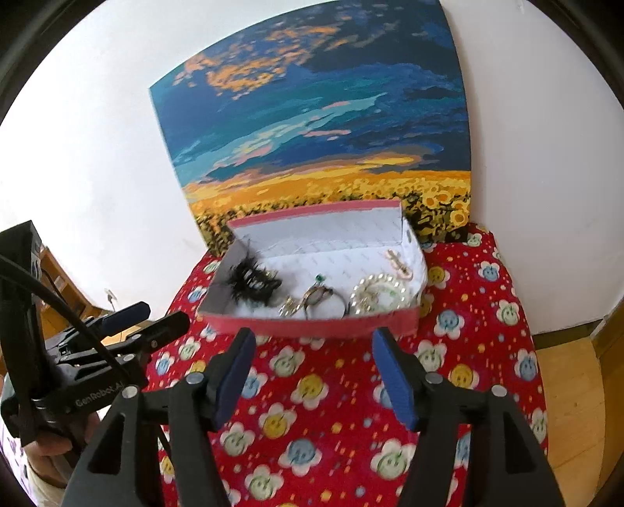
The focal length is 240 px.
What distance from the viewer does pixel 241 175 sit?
0.355m

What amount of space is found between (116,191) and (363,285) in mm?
711

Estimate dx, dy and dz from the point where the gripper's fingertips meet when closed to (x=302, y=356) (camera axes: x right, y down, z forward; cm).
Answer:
(-1.3, 6.4, 13.7)

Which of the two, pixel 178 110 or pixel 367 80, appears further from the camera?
pixel 178 110

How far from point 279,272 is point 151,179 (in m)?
0.403

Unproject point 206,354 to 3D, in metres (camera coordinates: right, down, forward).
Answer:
(-0.149, 0.118, 0.299)

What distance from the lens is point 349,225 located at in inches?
13.78

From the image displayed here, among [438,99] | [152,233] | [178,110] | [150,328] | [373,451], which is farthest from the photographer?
[152,233]

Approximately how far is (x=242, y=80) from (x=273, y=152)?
12.8cm

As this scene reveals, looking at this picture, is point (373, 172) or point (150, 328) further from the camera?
point (373, 172)

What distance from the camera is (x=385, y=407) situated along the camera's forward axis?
200 mm

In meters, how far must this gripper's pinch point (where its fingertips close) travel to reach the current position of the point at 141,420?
0.097

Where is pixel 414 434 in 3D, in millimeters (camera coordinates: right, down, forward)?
(95, 153, 170)

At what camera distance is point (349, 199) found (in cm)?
34.2

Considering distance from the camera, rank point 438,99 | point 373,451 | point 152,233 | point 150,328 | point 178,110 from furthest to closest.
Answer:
point 152,233 > point 178,110 > point 438,99 > point 373,451 > point 150,328

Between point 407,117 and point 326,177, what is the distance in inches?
5.75

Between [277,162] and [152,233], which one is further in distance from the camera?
[152,233]

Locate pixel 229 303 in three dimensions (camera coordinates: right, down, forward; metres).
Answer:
(-0.131, 0.052, 0.358)

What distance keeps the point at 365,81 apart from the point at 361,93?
0.019 metres

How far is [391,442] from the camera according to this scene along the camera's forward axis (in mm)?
171

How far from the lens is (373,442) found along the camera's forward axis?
0.176 metres

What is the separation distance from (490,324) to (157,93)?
62.4 centimetres

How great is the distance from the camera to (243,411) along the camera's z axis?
22.9 centimetres

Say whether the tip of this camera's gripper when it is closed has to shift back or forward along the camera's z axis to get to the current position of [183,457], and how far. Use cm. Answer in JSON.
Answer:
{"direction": "back", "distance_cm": 9.0}

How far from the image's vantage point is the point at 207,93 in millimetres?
272

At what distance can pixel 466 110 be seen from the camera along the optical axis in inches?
8.36

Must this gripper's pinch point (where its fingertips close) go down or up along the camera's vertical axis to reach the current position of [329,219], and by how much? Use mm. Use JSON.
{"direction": "up", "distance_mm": 112}
